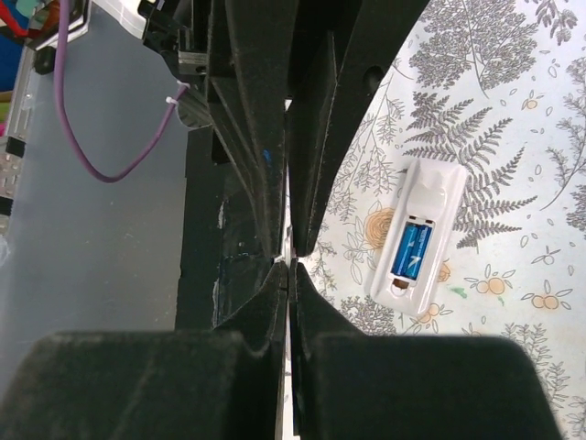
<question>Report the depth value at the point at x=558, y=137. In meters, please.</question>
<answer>Close to 0.286 meters.</answer>
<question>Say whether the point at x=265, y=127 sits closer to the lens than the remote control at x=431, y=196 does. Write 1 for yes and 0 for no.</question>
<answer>1</answer>
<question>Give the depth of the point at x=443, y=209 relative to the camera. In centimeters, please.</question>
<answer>The depth is 29.1 centimeters.</answer>
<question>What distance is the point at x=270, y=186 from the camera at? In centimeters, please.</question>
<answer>It's about 13.7 centimeters away.</answer>
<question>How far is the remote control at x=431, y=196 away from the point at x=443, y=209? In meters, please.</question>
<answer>Roughly 0.014 meters.</answer>
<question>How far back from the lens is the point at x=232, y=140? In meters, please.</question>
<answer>Somewhere near 0.159 meters.</answer>
